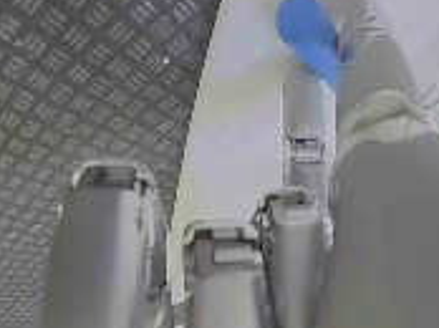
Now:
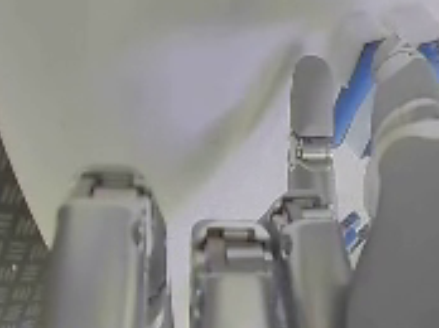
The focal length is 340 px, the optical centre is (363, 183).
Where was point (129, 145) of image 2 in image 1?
[311, 4]
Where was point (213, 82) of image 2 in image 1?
out of view
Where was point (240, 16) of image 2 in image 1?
out of view
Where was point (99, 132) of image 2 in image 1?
out of view
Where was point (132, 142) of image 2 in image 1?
[314, 3]
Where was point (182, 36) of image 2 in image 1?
out of view
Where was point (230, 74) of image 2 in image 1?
out of view
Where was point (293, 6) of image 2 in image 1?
out of view
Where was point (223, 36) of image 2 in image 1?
out of view
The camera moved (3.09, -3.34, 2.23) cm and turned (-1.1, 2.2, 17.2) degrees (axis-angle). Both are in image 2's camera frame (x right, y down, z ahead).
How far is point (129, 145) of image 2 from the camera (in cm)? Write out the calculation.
Match in image 1: (311, 4)
Lens distortion: too large to triangulate
Depth by eye ≈ 8.3 cm
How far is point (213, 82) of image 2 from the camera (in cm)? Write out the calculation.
Match in image 1: out of view, so can't triangulate
Depth by eye ≈ 9.5 cm
